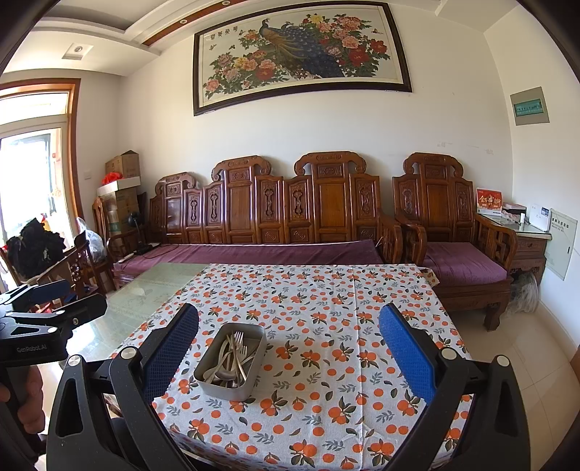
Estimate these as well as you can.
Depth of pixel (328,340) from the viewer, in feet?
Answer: 1.8 feet.
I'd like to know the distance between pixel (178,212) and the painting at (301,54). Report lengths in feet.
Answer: 5.7 feet.
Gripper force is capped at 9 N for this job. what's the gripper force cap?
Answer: 9 N
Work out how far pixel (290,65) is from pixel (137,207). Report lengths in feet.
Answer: 6.4 feet.
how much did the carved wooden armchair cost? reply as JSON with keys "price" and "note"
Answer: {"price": null, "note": "can't tell the price from a photo"}
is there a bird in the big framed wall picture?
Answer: Yes, it shows a peacock among flowers.
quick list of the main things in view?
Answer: table, utensil tray, carved wooden seats, framed picture, boxes
